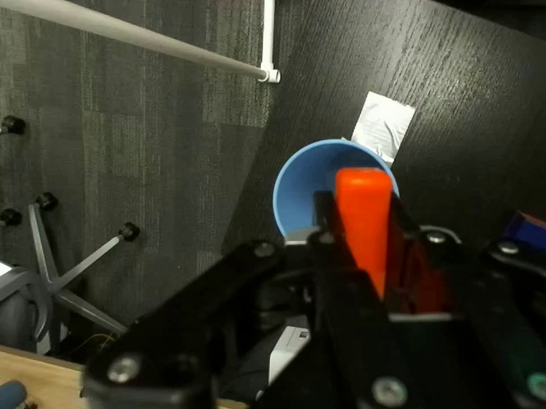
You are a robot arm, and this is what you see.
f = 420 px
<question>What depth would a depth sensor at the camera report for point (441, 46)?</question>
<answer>~37.1 cm.</answer>
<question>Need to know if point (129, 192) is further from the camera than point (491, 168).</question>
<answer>Yes.</answer>
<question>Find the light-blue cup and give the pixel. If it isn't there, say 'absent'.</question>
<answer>(299, 175)</answer>
